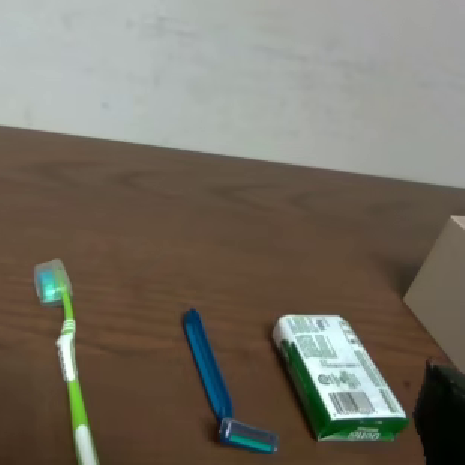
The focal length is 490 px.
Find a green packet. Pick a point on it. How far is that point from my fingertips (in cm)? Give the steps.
Where the fingertips would meet: at (171, 394), depth: about 9.5 cm
Green packet: at (350, 402), depth: about 28.8 cm
Ahead = object depth - fingertip depth = 28.8 - 9.5 = 19.3 cm
Right of the fingertips: about 10.4 cm
Down from the fingertips: about 7.4 cm
Distance = sqrt(ahead^2 + right^2 + down^2) = sqrt(19.3^2 + 10.4^2 + 7.4^2) = 23.1 cm
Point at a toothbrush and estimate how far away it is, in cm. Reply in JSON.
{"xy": [54, 287], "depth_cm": 34.5}
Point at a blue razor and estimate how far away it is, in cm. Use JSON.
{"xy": [243, 437], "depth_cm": 27.3}
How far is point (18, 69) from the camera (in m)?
0.547
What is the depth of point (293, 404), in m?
0.314
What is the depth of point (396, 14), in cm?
56.1
